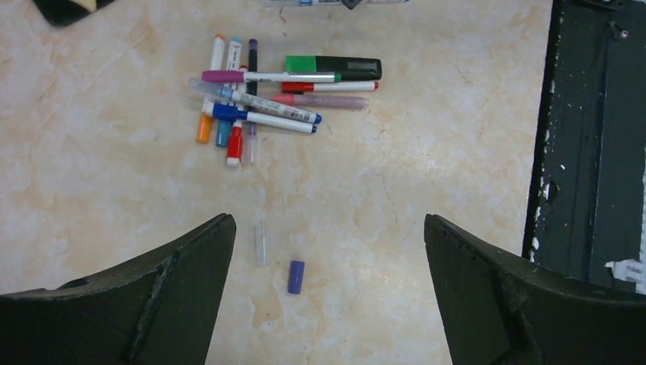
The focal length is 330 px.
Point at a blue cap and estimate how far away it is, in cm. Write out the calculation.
Pixel: (297, 266)
Edge pixels: (294, 294), (298, 260)
Size in the image = sqrt((298 - 294)**2 + (294 - 260)**2) = 34 px
True size ~ 3.1 cm
Depth = focal length * true size / size in the image = 330 * 3.1 / 34 = 30.1 cm
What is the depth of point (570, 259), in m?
0.343
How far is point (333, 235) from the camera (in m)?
0.330
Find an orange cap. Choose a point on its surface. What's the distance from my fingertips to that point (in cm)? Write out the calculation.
Where the fingertips would meet: pixel (328, 225), depth ~ 14.9 cm
Orange cap: pixel (205, 127), depth ~ 33.1 cm
Ahead = object depth - fingertip depth = 33.1 - 14.9 = 18.2 cm
Right of the fingertips ~ -12.4 cm
Down from the fingertips ~ -7.5 cm
Straight-line distance = sqrt(ahead**2 + right**2 + down**2) = sqrt(18.2**2 + (-12.4)**2 + (-7.5)**2) = 23.3 cm
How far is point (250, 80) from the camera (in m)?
0.336
